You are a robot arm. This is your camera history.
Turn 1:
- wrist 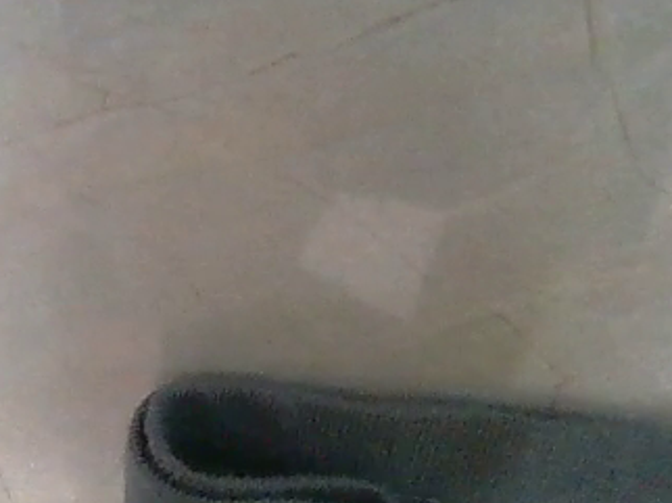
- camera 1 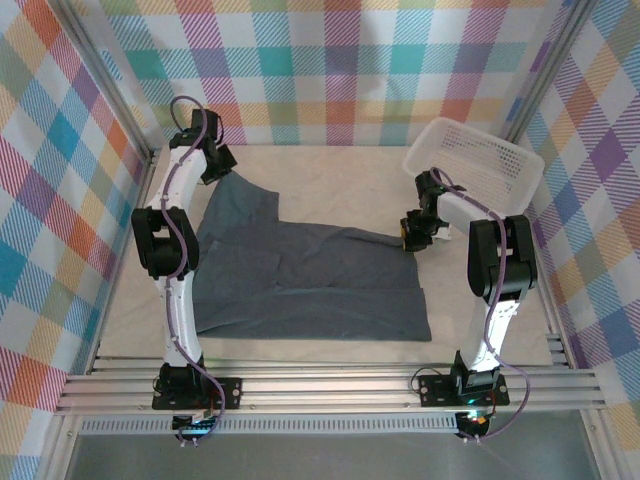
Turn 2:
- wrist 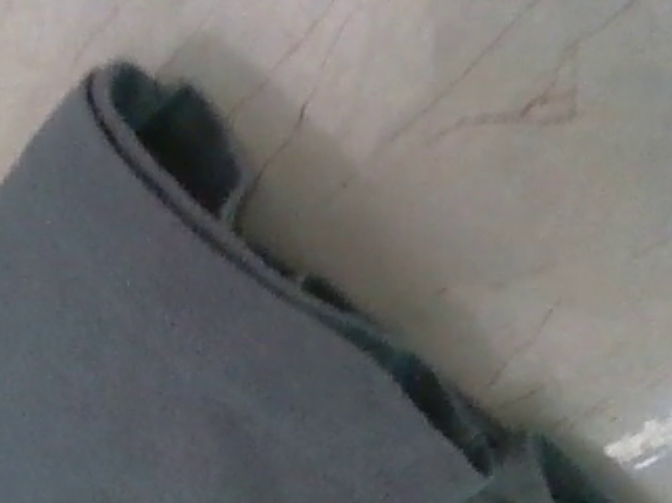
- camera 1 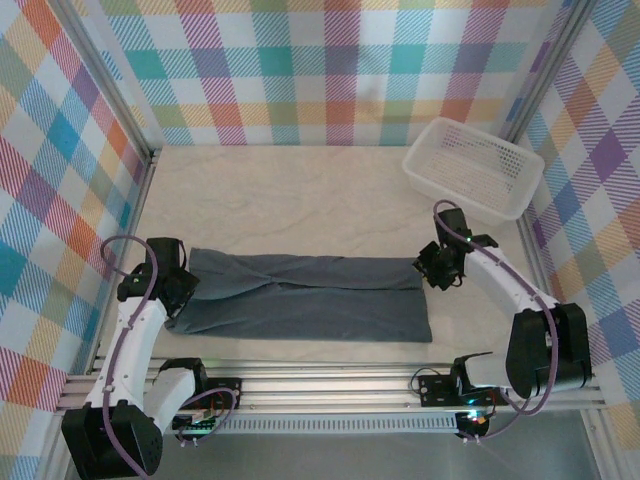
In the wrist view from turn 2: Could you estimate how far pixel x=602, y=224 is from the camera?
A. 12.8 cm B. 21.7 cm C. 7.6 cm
A
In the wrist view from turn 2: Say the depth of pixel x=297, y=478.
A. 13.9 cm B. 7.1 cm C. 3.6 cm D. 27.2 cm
A
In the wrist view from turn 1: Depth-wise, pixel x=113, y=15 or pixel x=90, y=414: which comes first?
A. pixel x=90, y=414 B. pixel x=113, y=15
B
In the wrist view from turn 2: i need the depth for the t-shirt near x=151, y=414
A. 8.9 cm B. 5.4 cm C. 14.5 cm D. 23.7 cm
C
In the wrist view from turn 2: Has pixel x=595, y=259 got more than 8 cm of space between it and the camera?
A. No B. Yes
B
